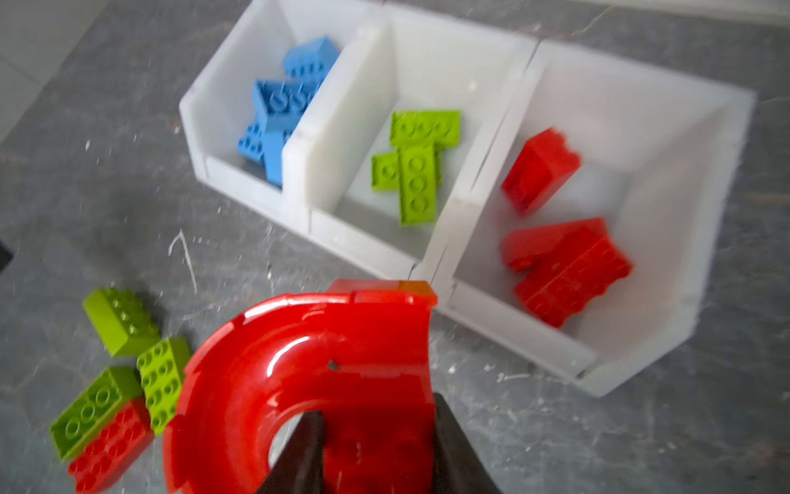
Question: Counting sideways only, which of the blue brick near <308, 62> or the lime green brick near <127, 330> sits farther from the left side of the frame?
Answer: the blue brick

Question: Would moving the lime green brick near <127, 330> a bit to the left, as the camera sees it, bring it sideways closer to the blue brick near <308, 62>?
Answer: no

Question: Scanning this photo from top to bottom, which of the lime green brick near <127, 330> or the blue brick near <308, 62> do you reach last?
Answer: the lime green brick

